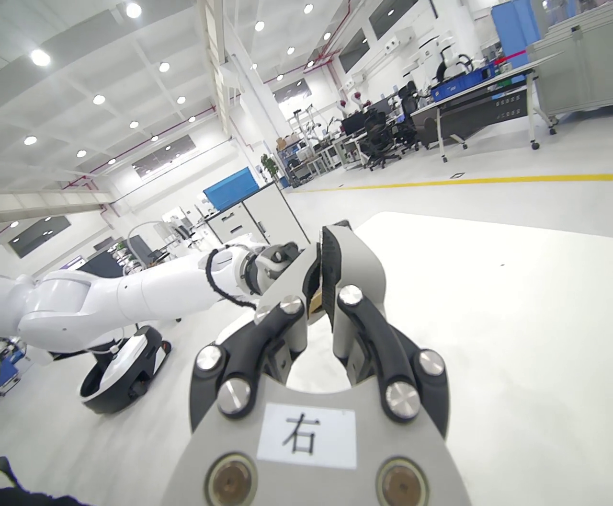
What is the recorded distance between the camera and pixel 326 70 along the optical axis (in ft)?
20.989

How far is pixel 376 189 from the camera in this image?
3323mm

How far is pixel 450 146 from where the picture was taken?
3.230 m

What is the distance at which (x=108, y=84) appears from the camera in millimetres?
3506

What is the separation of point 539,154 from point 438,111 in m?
1.256

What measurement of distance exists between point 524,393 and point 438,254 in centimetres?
25.3

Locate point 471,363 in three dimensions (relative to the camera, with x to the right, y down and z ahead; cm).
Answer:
(17.6, 13.7, 24.3)

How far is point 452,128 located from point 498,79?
0.771 m

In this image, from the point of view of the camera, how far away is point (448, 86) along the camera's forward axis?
240.8cm

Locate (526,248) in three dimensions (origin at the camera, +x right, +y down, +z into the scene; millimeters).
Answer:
(317, 14, 325)

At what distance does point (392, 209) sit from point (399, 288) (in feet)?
7.260

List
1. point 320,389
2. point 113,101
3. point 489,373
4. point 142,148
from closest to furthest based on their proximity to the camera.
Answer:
point 489,373
point 320,389
point 113,101
point 142,148

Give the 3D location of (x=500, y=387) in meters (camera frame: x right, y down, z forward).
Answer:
(0.185, 0.145, 0.209)

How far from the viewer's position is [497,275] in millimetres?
316

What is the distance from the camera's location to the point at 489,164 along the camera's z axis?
2.162m

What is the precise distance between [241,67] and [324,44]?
10.405 feet

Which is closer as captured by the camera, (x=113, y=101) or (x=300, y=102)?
(x=113, y=101)

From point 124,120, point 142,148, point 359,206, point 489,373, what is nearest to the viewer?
point 489,373

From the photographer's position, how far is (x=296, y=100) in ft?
20.770

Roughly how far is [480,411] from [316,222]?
10.419 feet

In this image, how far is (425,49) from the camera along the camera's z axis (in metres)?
3.275

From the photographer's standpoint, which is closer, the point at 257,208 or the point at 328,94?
the point at 257,208
